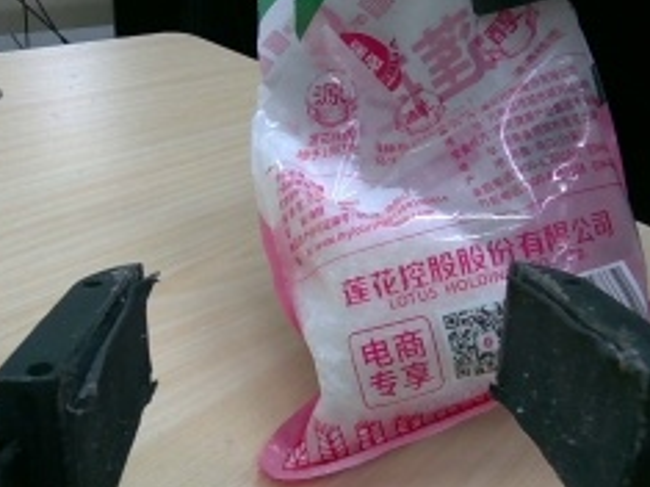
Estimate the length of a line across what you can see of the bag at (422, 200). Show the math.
Real size ≈ 12.6 cm
Edge pixels: (259, 205), (627, 195)
Size in pixels = √((627 − 259)² + (205 − 195)²) = 368 px
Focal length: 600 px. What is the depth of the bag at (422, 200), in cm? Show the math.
Depth = focal length × real size ÷ size in pixels = 600 × 12.6 ÷ 368 = 20.5 cm
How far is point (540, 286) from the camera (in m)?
0.092
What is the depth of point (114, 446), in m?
0.083
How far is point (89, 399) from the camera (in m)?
0.072
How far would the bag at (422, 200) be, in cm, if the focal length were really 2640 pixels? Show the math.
Depth = focal length × real size ÷ size in pixels = 2640 × 12.6 ÷ 368 = 90.4 cm
